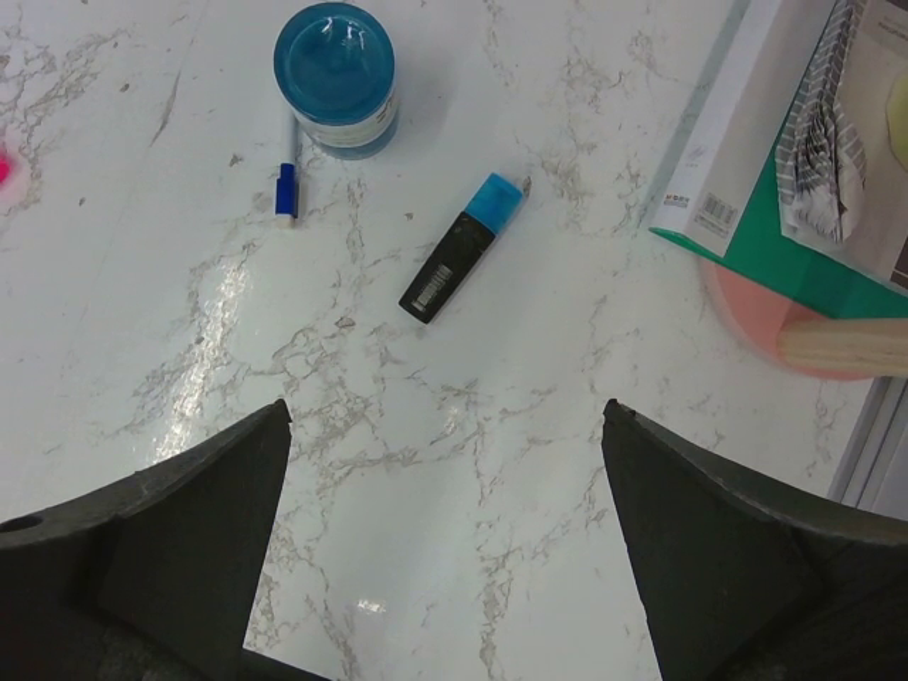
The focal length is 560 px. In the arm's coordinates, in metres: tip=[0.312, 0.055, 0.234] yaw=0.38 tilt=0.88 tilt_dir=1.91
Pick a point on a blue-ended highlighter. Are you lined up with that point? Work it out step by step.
Blue-ended highlighter: at (493, 206)
Going straight down, the gripper lands at: (432, 378)
Error right in the picture ≈ 0.039 m
Error up in the picture ≈ 0.109 m
Picture right, in the arm's axes = (cos(yaw), sin(yaw)) = (cos(0.38), sin(0.38)) = (0.929, 0.371)
Picture up, in the arm's axes = (-sin(yaw), cos(yaw)) = (-0.371, 0.929)
Move = error right * picture right + error up * picture up = 0.039 * (0.929, 0.371) + 0.109 * (-0.371, 0.929) = (-0.004, 0.116) m
New position = tip + move = (0.312, 0.055) + (-0.004, 0.116) = (0.308, 0.171) m
Distance to move = sqrt((-0.004)^2 + 0.116^2) = 0.116 m
Lined up (within 0.02 m)? 0.116 >= 0.02, so no
